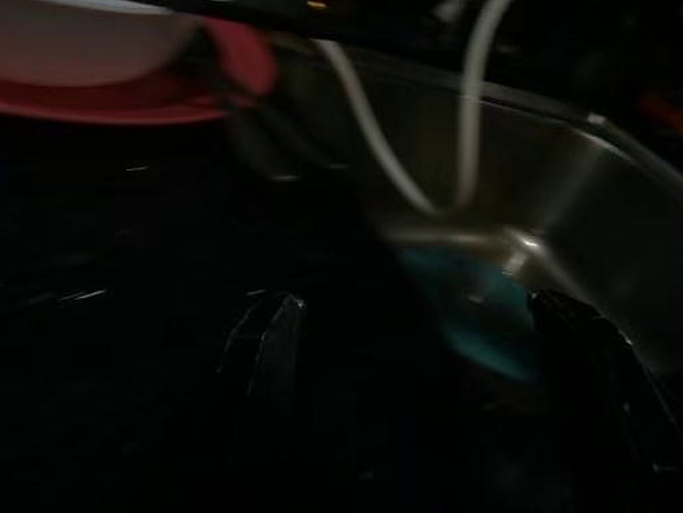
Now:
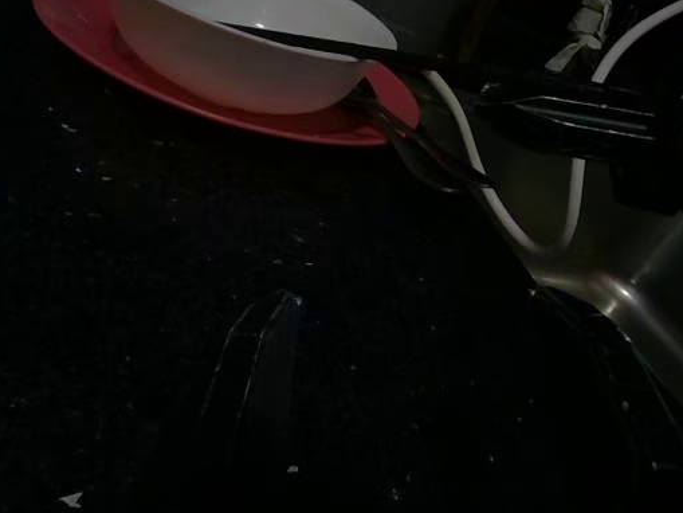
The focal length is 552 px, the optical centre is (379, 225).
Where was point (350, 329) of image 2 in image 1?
[143, 401]
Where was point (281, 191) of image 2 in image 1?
[66, 200]
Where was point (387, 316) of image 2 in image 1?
[202, 368]
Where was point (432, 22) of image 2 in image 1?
out of view
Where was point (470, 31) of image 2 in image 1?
out of view
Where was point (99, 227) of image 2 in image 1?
out of view
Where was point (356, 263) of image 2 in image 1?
[166, 294]
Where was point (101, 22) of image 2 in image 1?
out of view
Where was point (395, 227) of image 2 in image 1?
[230, 232]
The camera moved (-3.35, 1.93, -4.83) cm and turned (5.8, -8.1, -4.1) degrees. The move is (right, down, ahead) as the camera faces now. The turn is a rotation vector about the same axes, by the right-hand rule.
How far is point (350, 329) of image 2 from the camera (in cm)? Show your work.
In image 1: (143, 401)
Lens distortion: small
Corrected for the turn = (143, 401) rotated by (-5.8, 8.1, 4.1) degrees = (210, 439)
Disparity in x = 210 - 350 = -140 px
Pixels from centre = 210 - 379 = -169 px
Depth = (focal length * move right - pixels from centre * move ahead) / disparity = (552 * (-3.35) - (-169) * (-4.83)) / (-140) = (-1849.2 - 816.27) / (-140) = -2665.47 / (-140) = 19.0 cm
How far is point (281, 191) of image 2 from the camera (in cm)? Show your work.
In image 1: (66, 200)
Lens distortion: small
Corrected for the turn = (66, 200) rotated by (-5.8, 8.1, 4.1) degrees = (163, 238)
Disparity in x = 163 - 281 = -118 px
Pixels from centre = 163 - 379 = -216 px
Depth = (focal length * move right - pixels from centre * move ahead) / disparity = (552 * (-3.35) - (-216) * (-4.83)) / (-118) = (-1849.2 - 1043.28) / (-118) = -2892.48 / (-118) = 24.5 cm
